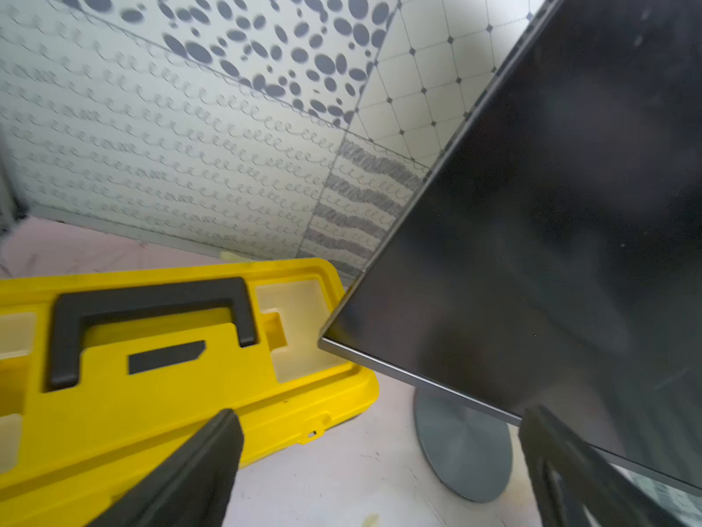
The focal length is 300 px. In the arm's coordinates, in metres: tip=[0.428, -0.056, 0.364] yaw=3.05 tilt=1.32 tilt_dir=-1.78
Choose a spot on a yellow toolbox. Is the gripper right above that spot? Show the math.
Yellow toolbox: pixel (108, 361)
Where the gripper would land: (276, 515)
Offset right in the picture ≈ -0.136 m
Offset up in the picture ≈ 0.069 m
Picture right, in the arm's axes = (cos(yaw), sin(yaw)) = (cos(3.05), sin(3.05)) = (-0.996, 0.091)
Picture up, in the arm's axes = (-sin(yaw), cos(yaw)) = (-0.091, -0.996)
Move = offset right × picture right + offset up × picture up = -0.136 × (-0.996, 0.091) + 0.069 × (-0.091, -0.996) = (0.129, -0.081) m
Target = tip + move = (0.428, -0.056) + (0.129, -0.081) = (0.557, -0.137) m
Length of the move = √(0.129² + (-0.081)²) = 0.152 m
Lined up (within 0.02 m)? 0.152 ≥ 0.02, so no
